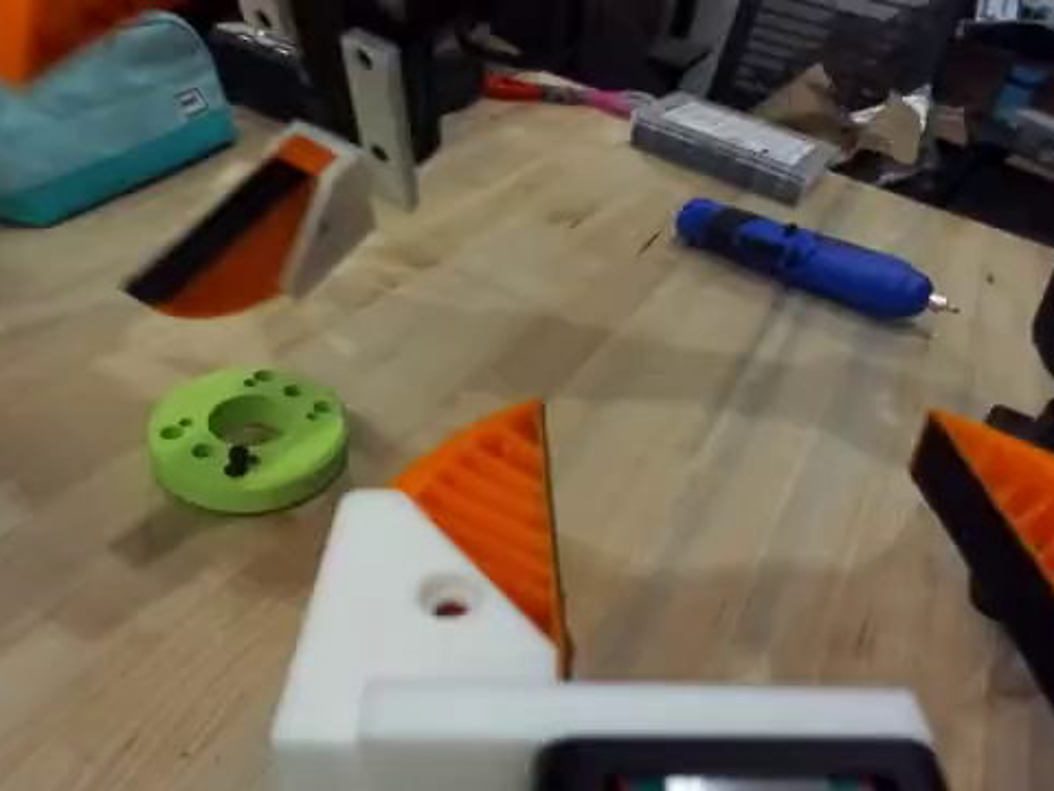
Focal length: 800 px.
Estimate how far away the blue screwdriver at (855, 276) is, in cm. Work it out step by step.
Real span ≈ 24.0 cm
Edges: (677, 217), (958, 311)
Apparent span = √((958 - 677)² + (311 - 217)²) = 296 px
Distance from the camera = focal length · real span / apparent span = 800 · 24.0 / 296 = 64.9 cm
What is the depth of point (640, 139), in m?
0.83
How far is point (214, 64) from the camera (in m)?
0.64
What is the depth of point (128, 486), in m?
0.36
